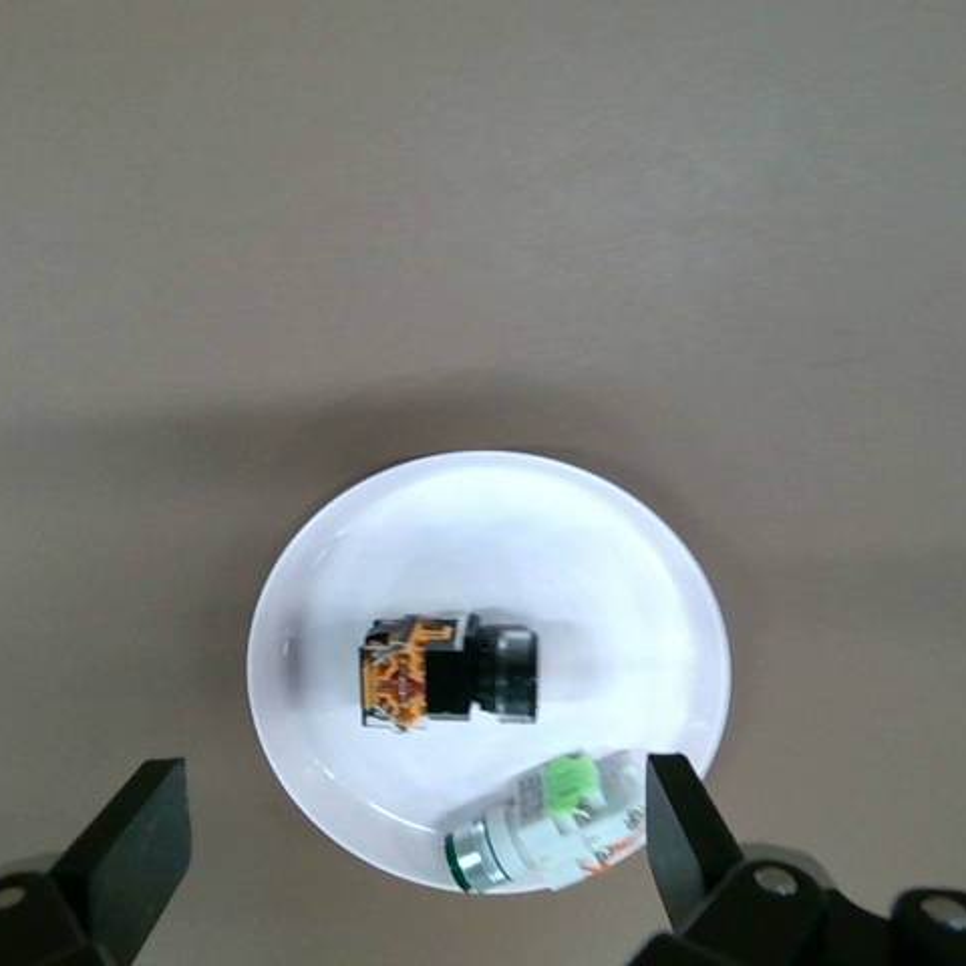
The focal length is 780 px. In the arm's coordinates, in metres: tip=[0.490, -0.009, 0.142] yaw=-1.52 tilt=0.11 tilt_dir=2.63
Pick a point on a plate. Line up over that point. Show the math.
Plate: pixel (518, 538)
Spot straight below the gripper: (457, 561)
Offset right in the image ~ 0.024 m
Offset up in the image ~ 0.009 m
Image right, in the arm's axes = (cos(yaw), sin(yaw)) = (cos(-1.52), sin(-1.52)) = (0.051, -0.999)
Image up, in the arm's axes = (-sin(yaw), cos(yaw)) = (0.999, 0.051)
Move = offset right * image right + offset up * image up = 0.024 * (0.051, -0.999) + 0.009 * (0.999, 0.051) = (0.010, -0.024) m
Target = tip + move = (0.490, -0.009) + (0.010, -0.024) = (0.500, -0.033) m
Length of the move = sqrt(0.010**2 + (-0.024)**2) = 0.026 m
Lined up before the move (within 0.02 m)? 0.026 >= 0.02, so no
